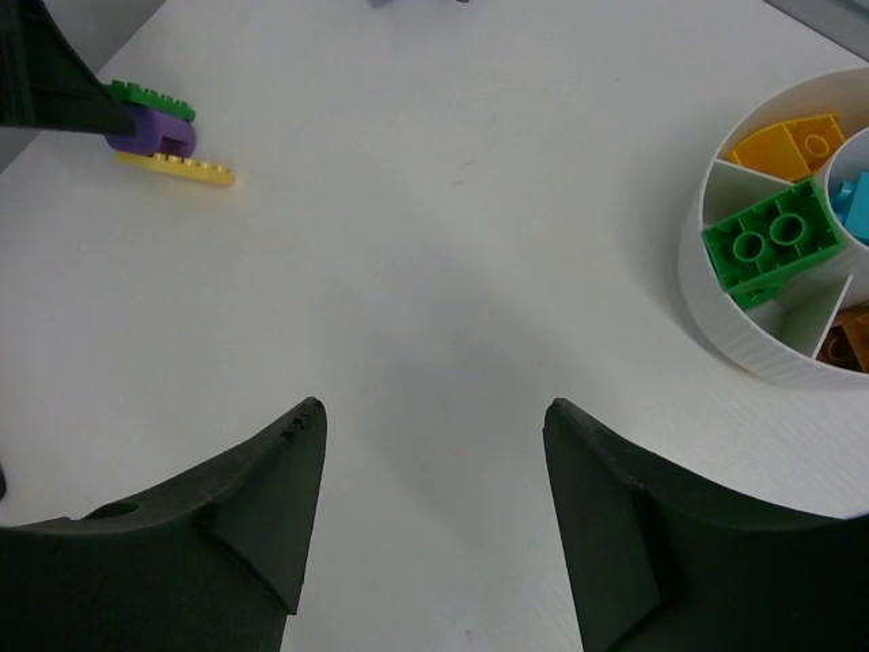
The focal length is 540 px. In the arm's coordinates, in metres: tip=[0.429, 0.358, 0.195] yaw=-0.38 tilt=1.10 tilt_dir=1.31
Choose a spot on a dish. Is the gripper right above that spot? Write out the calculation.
Dish: at (740, 319)
Spot straight below the gripper: (513, 441)
Offset right in the picture: about 0.115 m
Offset up in the picture: about 0.048 m
Picture right, in the arm's axes = (cos(yaw), sin(yaw)) = (cos(-0.38), sin(-0.38)) = (0.929, -0.371)
Picture up, in the arm's axes = (-sin(yaw), cos(yaw)) = (0.371, 0.929)
Move = offset right * picture right + offset up * picture up = 0.115 * (0.929, -0.371) + 0.048 * (0.371, 0.929) = (0.125, 0.002) m
New position = tip + move = (0.429, 0.358) + (0.125, 0.002) = (0.554, 0.360) m
Length of the move = sqrt(0.125^2 + 0.002^2) = 0.125 m
Lined up (within 0.02 m)? 0.125 >= 0.02, so no
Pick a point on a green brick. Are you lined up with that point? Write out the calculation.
Green brick: at (767, 245)
Spot straight below the gripper: (513, 441)
Offset right in the picture: about 0.125 m
Offset up in the picture: about 0.076 m
Picture right, in the arm's axes = (cos(yaw), sin(yaw)) = (cos(-0.38), sin(-0.38)) = (0.929, -0.371)
Picture up, in the arm's axes = (-sin(yaw), cos(yaw)) = (0.371, 0.929)
Move = offset right * picture right + offset up * picture up = 0.125 * (0.929, -0.371) + 0.076 * (0.371, 0.929) = (0.144, 0.024) m
New position = tip + move = (0.429, 0.358) + (0.144, 0.024) = (0.573, 0.382) m
Length of the move = sqrt(0.144^2 + 0.024^2) = 0.146 m
Lined up (within 0.02 m)? 0.146 >= 0.02, so no
